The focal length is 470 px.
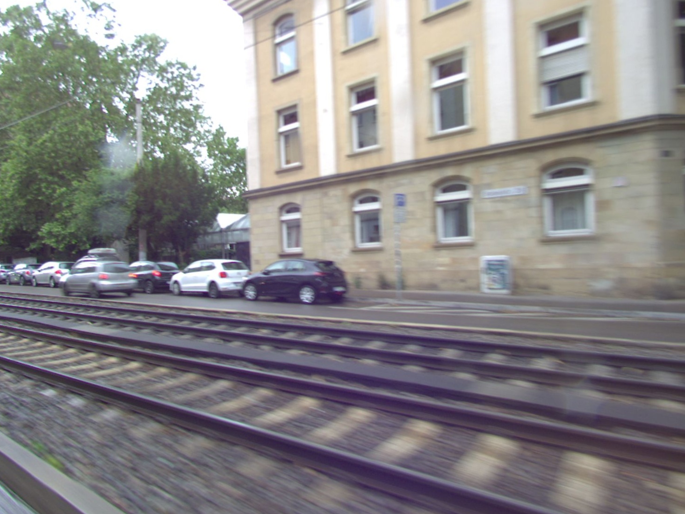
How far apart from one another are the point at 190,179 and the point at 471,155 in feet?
55.5

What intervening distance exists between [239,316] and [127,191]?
742 inches

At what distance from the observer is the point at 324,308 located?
1510cm

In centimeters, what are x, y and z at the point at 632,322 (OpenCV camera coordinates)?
(658, 145, 1135)

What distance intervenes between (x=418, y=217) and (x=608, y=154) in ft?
19.6

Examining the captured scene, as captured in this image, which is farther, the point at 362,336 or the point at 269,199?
the point at 269,199

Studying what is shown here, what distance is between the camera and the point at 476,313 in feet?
43.5

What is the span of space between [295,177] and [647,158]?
41.8 feet

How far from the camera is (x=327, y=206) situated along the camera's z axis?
19.7 metres

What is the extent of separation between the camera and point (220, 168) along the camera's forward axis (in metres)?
61.0

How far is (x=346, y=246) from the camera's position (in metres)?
19.2

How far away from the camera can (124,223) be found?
26.3 metres

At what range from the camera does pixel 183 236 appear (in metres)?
25.9

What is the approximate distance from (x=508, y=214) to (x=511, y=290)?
2375 mm

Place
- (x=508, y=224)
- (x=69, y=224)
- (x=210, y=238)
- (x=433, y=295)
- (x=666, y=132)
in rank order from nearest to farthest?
(x=666, y=132) → (x=508, y=224) → (x=433, y=295) → (x=210, y=238) → (x=69, y=224)

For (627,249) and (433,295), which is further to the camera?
(433,295)

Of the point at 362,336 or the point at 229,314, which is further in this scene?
the point at 229,314

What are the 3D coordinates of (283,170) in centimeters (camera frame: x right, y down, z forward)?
(-279, -392, 2154)

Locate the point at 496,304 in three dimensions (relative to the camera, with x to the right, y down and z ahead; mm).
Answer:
(4620, 1396, 14675)

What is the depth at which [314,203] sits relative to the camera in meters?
20.1

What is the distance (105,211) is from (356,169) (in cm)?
1649

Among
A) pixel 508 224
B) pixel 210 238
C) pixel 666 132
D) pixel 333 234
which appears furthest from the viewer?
pixel 210 238

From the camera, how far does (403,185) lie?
57.8 feet
